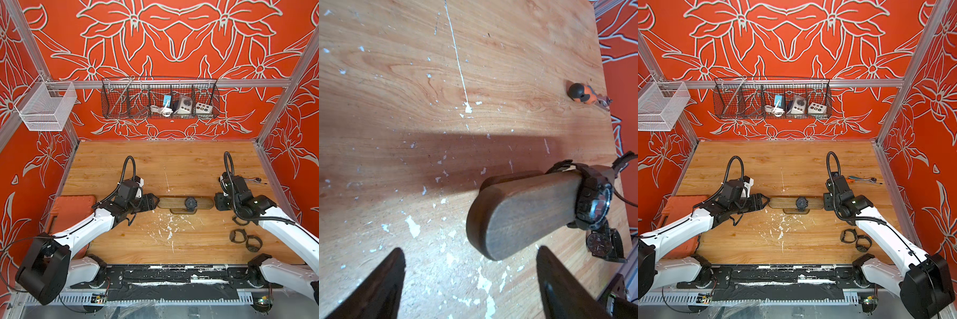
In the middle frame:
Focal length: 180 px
Forward gap along the approach axis between gripper tips and the black watch located at <592, 202>? Answer in a sentence.
Answer:
Counting only the direction the gripper points, the black watch located at <592, 202> is ahead of the jaw tips by 7.9 centimetres.
Estimate how far the black watch located at <592, 202> sits to the left or right of the gripper tips. Answer in a sentence.
Answer:
In the left-right direction, the black watch located at <592, 202> is displaced from the claw by 12.6 centimetres right.
